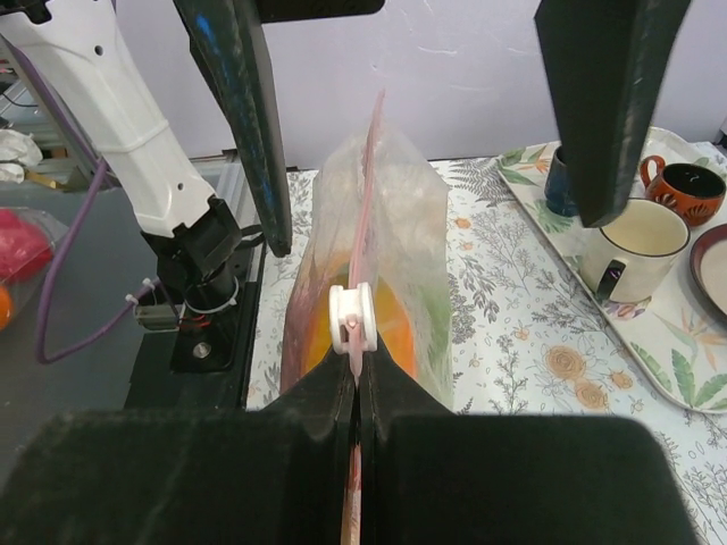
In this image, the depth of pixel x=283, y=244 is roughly 10.7 centimetres.
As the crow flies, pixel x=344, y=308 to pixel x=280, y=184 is 3.6 centimetres.
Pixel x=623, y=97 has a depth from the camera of 9.6 centimetres.
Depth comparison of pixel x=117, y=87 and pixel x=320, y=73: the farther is pixel x=320, y=73.
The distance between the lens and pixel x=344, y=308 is 11.7 centimetres.
